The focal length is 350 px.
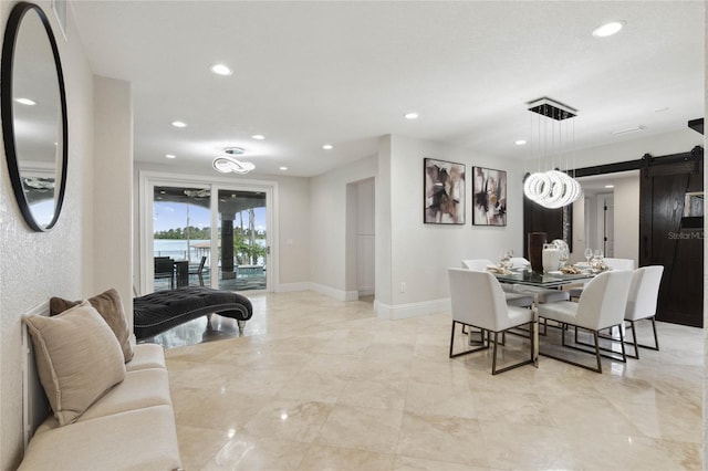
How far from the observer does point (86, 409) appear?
141cm

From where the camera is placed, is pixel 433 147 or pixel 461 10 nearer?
pixel 461 10

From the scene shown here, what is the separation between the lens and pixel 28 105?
4.64 feet

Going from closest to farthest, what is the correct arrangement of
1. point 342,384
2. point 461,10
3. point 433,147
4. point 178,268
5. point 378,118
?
point 461,10 → point 342,384 → point 378,118 → point 433,147 → point 178,268

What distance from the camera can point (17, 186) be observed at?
130cm

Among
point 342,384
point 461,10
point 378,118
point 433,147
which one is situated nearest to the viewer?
point 461,10

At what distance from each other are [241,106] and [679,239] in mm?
5807

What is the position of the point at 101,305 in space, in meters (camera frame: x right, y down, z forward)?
(-1.43, 0.40, 1.96)

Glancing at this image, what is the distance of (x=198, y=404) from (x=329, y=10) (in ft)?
9.03

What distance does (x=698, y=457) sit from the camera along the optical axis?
1.80 m

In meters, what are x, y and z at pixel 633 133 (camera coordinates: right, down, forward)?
(3.84, -1.41, 4.77)

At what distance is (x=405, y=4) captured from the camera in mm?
2068

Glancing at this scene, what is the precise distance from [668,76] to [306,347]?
4.21 m

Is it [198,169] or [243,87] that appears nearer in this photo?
[243,87]

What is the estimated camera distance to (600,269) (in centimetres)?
365

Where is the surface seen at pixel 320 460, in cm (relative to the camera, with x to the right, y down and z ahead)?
(-18, 119, 183)

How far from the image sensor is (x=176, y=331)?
4430mm

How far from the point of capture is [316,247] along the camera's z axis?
7.56 meters

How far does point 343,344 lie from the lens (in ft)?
12.3

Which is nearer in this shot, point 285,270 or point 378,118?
point 378,118

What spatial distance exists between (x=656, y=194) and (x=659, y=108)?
151cm

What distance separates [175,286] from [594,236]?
30.7 ft

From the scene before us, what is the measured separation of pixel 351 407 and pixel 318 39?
2564 millimetres
